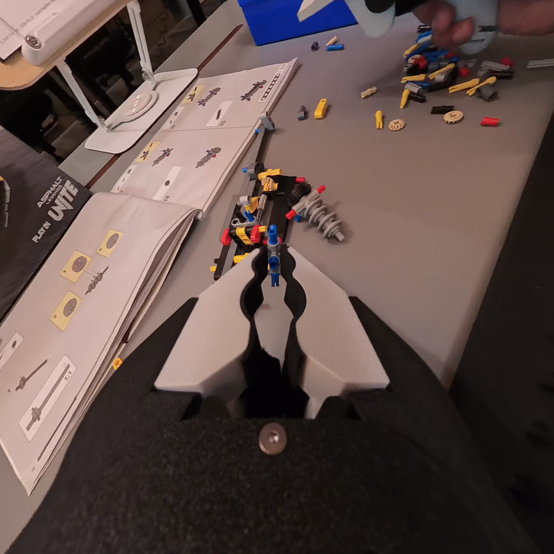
Of the two, pixel (x=20, y=528) and pixel (x=309, y=329), the one nearest the camera is pixel (x=309, y=329).
The camera's distance to pixel (x=327, y=263) comes out to 17.7 cm.
The camera sees pixel (x=364, y=256) at a depth of 17.0 cm.
From the viewpoint of this photo, pixel (x=104, y=302) is 22.3 cm away.
As far as I can tell, pixel (x=540, y=373) is 9.9 cm from the camera.
The range from the camera to pixel (x=158, y=225) is 23.4 cm.
Pixel (x=540, y=373) and pixel (x=309, y=329) sit about 10.4 cm from each other.
